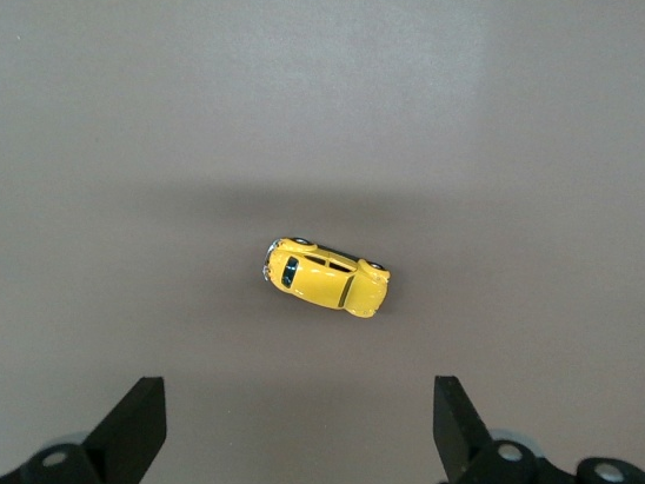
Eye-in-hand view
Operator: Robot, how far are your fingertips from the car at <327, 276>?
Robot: ~0.210 metres.
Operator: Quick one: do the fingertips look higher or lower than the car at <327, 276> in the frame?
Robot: Lower.
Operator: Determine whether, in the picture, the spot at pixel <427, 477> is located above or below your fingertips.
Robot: Below.
